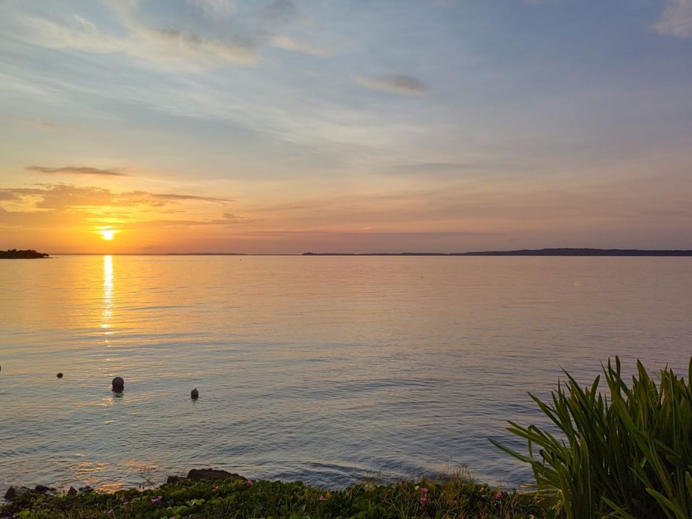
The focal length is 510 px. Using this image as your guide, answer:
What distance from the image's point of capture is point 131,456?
16.2 meters

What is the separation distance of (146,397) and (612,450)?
2240 centimetres

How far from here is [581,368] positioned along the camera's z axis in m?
29.0

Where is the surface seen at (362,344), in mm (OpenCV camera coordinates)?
(1215, 6233, 37469)

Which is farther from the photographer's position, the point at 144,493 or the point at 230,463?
the point at 230,463

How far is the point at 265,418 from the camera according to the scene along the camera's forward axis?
66.0 feet

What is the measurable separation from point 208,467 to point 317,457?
339 centimetres

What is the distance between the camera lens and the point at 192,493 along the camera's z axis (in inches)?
357

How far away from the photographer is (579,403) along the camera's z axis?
489 centimetres

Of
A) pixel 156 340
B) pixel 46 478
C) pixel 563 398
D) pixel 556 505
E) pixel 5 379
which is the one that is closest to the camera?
pixel 563 398

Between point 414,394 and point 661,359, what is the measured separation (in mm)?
17940

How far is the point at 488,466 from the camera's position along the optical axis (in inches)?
608

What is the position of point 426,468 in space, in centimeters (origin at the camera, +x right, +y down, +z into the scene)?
(241, 624, 1514)

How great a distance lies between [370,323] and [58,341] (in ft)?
86.6

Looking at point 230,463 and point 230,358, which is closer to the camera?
point 230,463

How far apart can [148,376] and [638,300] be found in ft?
216

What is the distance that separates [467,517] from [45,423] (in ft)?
60.2

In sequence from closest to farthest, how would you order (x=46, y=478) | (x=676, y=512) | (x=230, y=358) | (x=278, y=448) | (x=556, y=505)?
1. (x=676, y=512)
2. (x=556, y=505)
3. (x=46, y=478)
4. (x=278, y=448)
5. (x=230, y=358)

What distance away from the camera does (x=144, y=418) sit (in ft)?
66.5

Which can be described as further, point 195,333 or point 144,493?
point 195,333

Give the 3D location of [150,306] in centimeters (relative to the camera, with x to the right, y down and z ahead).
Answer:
(-2464, 596, 6412)

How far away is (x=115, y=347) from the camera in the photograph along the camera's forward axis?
118 ft

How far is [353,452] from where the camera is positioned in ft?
54.2
